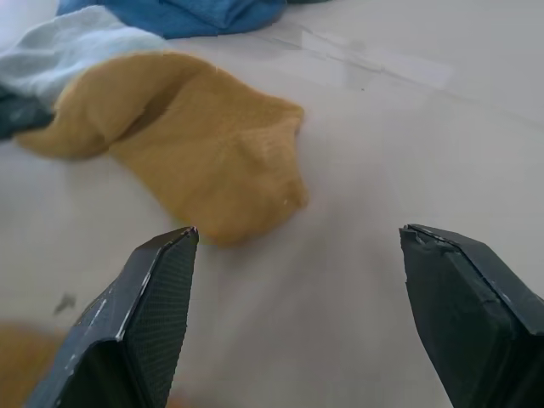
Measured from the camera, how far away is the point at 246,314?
119mm

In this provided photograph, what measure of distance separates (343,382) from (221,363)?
38 mm

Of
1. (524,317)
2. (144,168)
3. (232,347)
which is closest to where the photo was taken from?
(524,317)

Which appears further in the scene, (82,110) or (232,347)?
(82,110)

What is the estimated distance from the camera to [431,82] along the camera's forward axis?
0.687 ft

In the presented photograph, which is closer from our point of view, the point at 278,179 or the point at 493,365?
the point at 493,365

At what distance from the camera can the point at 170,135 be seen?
6.05 inches

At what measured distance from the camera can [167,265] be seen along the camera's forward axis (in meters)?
0.076

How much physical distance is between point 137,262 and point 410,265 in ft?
0.235

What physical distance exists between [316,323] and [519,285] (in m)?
0.067

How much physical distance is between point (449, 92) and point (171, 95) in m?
0.164

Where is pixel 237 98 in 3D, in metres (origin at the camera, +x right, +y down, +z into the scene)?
(-0.016, -0.056, 0.180)

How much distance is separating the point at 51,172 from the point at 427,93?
0.219 m

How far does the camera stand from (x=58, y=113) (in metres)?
0.163

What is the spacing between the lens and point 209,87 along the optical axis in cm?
17.8

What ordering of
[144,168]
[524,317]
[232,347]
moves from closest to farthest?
[524,317], [232,347], [144,168]

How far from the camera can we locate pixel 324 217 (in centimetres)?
14.2

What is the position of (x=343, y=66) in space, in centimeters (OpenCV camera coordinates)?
(5.1, -9.1, 22.3)

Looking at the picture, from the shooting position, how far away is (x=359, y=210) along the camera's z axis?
0.473 feet

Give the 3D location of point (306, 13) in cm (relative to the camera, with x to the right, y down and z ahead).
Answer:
(3.2, -15.3, 26.8)

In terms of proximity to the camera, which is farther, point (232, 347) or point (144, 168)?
point (144, 168)

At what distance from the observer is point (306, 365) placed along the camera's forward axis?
108 mm

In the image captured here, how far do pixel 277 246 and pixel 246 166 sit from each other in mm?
34
